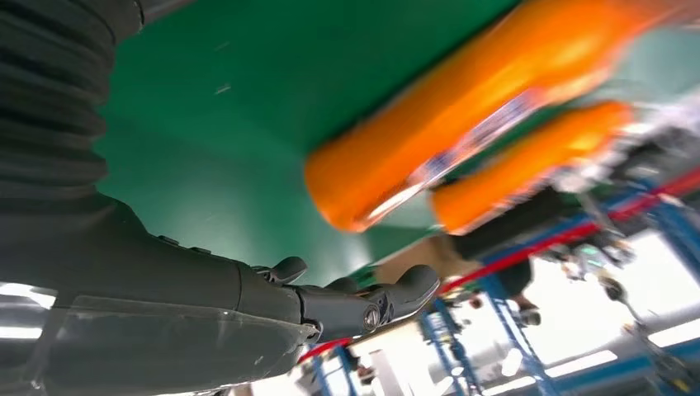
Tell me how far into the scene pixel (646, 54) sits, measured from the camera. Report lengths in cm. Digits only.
43.3

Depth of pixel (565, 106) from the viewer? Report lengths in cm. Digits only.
48.3

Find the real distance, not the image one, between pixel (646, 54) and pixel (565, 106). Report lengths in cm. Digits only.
9.9

